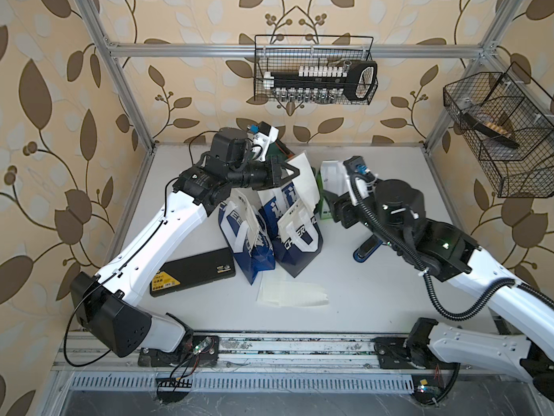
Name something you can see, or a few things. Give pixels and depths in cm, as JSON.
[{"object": "blue stapler", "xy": [361, 254], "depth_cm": 90.9}, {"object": "dark object in right basket", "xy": [487, 132], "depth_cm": 75.3}]
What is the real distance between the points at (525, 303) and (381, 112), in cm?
83.9
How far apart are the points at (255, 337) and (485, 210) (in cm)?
82.3
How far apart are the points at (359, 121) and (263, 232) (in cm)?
63.5
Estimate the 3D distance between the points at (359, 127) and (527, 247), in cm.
65.9
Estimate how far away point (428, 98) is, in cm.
109.2
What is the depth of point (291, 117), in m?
1.162
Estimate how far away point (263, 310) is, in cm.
83.0
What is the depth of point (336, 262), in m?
0.909
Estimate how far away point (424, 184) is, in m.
1.121
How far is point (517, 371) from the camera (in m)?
0.483
